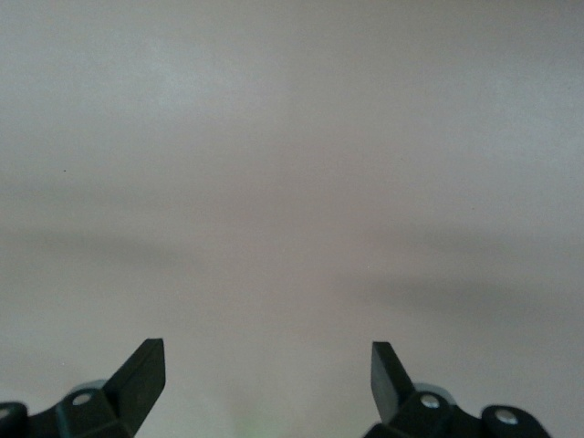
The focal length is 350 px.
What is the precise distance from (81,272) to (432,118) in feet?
2.013

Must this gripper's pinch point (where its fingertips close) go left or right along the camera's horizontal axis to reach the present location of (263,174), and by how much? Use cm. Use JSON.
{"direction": "left", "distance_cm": 3.6}

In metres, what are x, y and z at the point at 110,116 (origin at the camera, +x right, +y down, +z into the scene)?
(-0.280, -0.159, 0.536)

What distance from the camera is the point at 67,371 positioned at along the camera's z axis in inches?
25.58

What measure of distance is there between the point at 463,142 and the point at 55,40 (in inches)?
24.15

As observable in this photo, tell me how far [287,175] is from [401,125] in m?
0.178

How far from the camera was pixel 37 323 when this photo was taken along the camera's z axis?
632mm

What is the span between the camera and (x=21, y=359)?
2.141 ft

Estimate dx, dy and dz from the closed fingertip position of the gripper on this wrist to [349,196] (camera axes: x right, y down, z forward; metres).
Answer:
(0.092, -0.095, 0.365)

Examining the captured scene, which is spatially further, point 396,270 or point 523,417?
point 396,270

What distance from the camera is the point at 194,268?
0.579 meters

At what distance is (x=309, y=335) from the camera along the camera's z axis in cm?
58.7

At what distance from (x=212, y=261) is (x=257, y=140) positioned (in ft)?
0.682

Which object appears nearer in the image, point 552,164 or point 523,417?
point 523,417

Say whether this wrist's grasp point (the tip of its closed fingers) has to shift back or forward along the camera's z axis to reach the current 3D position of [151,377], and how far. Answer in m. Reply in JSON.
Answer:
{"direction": "back", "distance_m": 0.028}

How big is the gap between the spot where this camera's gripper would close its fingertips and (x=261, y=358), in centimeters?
47.8

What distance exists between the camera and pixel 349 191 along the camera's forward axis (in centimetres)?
52.7

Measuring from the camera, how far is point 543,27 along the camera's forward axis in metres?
0.455

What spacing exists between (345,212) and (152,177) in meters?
0.304

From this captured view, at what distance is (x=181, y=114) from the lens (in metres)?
0.525

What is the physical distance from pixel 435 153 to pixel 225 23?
348 mm

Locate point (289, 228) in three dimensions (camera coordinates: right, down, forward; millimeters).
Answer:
(-7, 13, 548)

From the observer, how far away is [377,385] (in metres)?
0.135

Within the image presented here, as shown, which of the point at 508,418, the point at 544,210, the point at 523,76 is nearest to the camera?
the point at 508,418

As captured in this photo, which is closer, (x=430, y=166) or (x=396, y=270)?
(x=430, y=166)

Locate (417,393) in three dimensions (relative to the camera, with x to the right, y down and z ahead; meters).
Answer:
(0.039, 0.055, 0.112)

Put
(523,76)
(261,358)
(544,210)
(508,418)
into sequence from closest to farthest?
(508,418) → (523,76) → (544,210) → (261,358)
